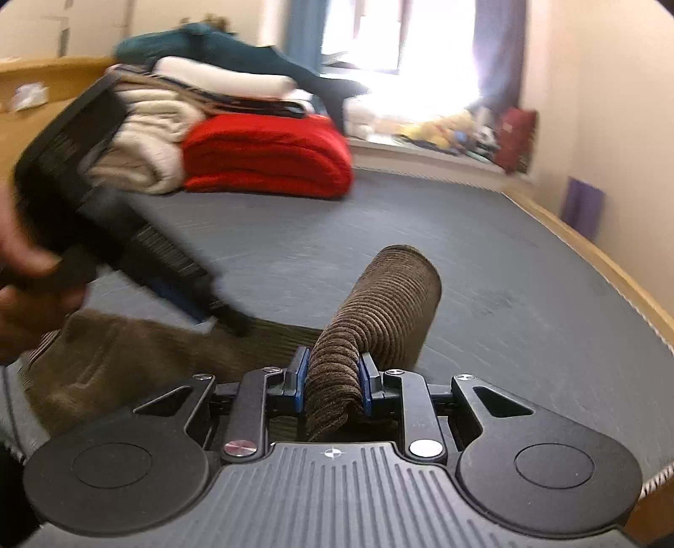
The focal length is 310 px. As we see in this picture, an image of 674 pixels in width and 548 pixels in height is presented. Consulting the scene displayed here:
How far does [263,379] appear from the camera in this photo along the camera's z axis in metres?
0.09

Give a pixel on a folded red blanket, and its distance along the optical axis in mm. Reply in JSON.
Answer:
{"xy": [269, 155], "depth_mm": 924}

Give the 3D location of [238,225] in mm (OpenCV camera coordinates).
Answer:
(-256, -156, 792)

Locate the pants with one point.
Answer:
(378, 303)

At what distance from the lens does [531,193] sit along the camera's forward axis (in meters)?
1.46

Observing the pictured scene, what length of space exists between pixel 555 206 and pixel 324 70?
1770 millimetres

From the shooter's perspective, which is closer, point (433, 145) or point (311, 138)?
point (311, 138)

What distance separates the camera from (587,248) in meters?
0.84

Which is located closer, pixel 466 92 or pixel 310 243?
pixel 310 243

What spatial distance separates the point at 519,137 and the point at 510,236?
801 millimetres

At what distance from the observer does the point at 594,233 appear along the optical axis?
1131 mm

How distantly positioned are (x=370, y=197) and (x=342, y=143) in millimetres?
226

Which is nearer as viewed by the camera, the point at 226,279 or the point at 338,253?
the point at 226,279

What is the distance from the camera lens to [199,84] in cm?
89.3

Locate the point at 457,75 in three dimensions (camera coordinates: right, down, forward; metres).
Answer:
(0.880, -1.512, 1.777)

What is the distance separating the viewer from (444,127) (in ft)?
4.87

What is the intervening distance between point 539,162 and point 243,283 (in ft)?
5.44

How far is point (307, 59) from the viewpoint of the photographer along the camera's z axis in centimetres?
161.4

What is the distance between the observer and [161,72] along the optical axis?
2.815ft
